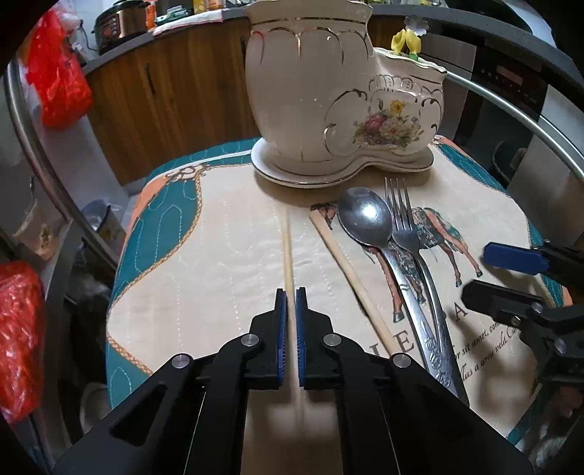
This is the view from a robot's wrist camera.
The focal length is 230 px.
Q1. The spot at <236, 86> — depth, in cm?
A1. 76.4

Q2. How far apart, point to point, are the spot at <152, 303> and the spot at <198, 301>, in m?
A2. 0.034

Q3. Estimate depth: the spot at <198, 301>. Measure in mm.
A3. 127

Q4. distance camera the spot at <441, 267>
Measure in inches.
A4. 5.4

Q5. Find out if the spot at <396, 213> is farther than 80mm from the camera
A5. yes

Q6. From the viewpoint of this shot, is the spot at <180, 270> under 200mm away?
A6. yes

